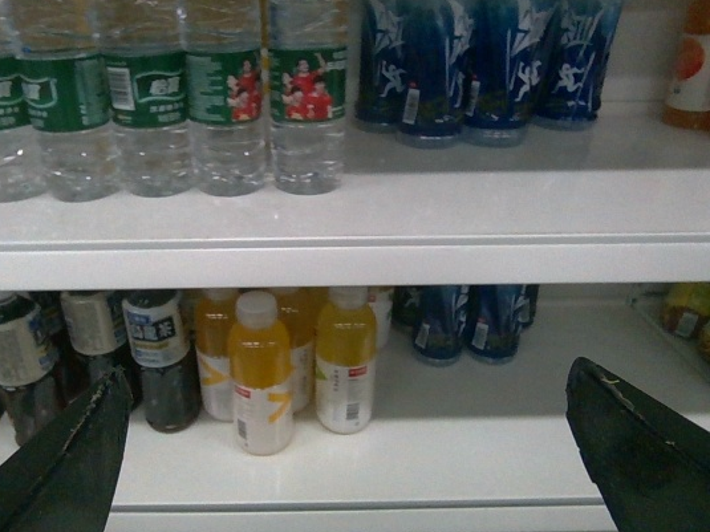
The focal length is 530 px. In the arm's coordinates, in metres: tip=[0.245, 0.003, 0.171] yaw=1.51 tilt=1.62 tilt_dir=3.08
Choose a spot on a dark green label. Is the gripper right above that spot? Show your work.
Dark green label: at (307, 76)
Spot straight below the gripper: below the image
Offset right in the image ≈ 0.002 m
Offset up in the image ≈ 0.353 m
Image right, in the arm's axes = (cos(yaw), sin(yaw)) = (cos(1.51), sin(1.51)) = (0.061, 0.998)
Image up, in the arm's axes = (-sin(yaw), cos(yaw)) = (-0.998, 0.061)
Move = offset right × image right + offset up × image up = 0.002 × (0.061, 0.998) + 0.353 × (-0.998, 0.061) = (-0.352, 0.024) m
Target = tip + move = (0.245, 0.003) + (-0.352, 0.024) = (-0.107, 0.027) m
Length of the move = √((-0.352)² + 0.024²) = 0.353 m
Lined up (within 0.02 m)? 0.353 ≥ 0.02, so no
